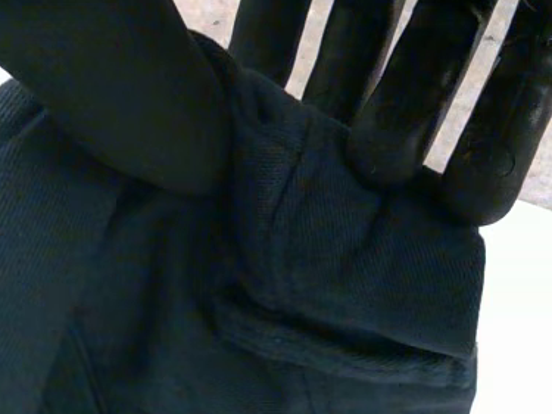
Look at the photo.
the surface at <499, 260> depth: 49.4 cm
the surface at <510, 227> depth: 57.7 cm
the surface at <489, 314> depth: 39.9 cm
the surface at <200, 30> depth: 77.8 cm
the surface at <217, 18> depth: 76.3 cm
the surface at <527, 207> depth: 65.3 cm
